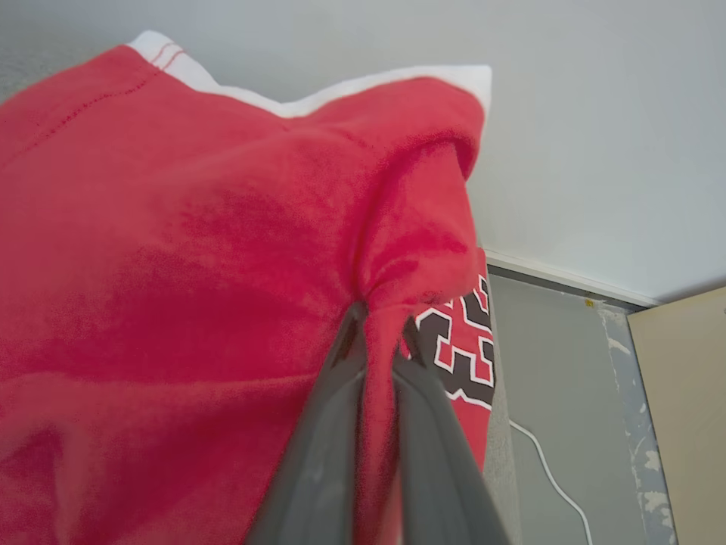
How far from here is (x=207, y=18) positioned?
32.7 centimetres

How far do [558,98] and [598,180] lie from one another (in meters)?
0.143

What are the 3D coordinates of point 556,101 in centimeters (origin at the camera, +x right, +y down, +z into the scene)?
(19.4, -17.1, 36.7)

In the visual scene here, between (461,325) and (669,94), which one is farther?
(669,94)

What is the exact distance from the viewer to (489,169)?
44.7 centimetres

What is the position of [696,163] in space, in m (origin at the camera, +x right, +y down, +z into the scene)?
(0.398, -0.131, 0.414)

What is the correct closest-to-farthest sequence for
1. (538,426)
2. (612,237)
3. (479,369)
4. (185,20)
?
(479,369), (185,20), (612,237), (538,426)

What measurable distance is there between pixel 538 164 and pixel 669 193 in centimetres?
19.4

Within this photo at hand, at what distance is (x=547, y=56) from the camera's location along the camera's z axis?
33.1 cm

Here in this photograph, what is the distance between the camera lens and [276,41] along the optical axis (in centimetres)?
34.1

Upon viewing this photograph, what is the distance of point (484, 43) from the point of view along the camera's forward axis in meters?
0.327

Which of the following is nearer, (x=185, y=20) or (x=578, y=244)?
(x=185, y=20)

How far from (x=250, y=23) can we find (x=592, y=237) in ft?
1.685

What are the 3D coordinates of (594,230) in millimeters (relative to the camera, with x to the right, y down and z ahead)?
(342, -63, 528)

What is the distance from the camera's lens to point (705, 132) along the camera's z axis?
1.240 feet

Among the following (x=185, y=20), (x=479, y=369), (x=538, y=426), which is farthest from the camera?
(x=538, y=426)

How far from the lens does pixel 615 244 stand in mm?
563

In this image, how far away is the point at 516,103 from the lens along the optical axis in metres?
0.373

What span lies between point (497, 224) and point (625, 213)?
0.576 feet

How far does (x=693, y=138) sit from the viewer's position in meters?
0.385

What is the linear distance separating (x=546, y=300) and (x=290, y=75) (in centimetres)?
68.4

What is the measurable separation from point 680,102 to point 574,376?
22.31 inches
